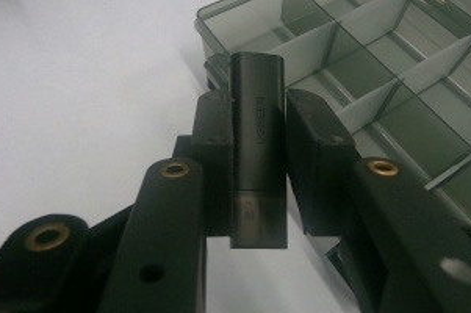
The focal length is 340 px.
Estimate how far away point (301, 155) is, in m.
0.088
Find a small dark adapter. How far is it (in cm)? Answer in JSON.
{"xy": [257, 144], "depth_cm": 10.5}
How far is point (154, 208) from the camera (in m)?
0.062
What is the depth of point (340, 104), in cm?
21.0
